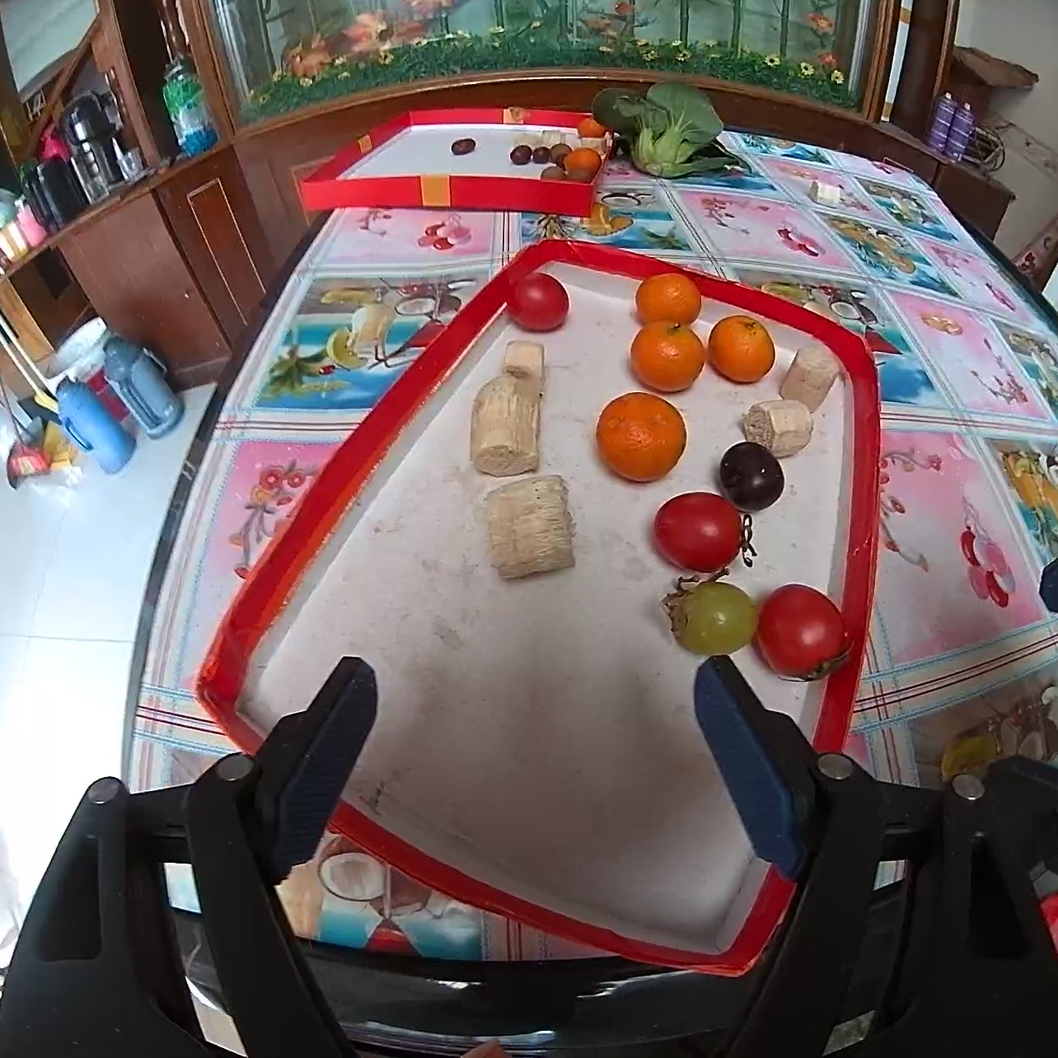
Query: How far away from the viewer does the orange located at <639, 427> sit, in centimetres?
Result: 18.7cm
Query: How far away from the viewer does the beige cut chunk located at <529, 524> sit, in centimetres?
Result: 16.5cm
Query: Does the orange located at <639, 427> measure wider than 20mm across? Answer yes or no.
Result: yes
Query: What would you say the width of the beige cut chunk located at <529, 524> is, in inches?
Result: 1.1in
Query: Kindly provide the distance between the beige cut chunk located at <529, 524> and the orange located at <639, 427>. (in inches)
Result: 2.3in
